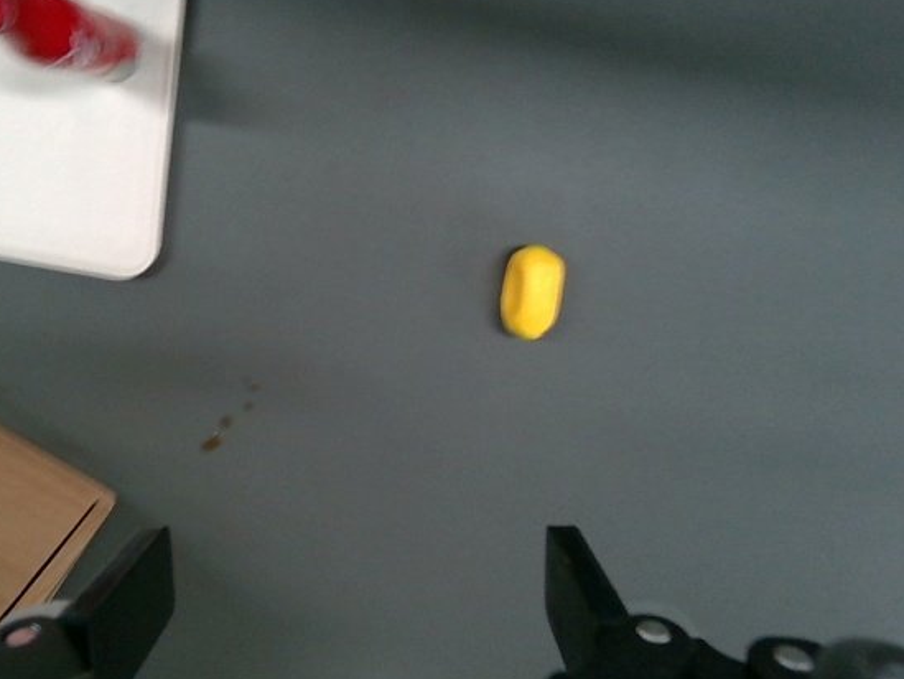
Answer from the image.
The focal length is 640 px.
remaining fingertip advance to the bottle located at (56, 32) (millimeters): 267
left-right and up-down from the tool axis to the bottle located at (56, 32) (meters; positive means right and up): [-0.20, 0.20]
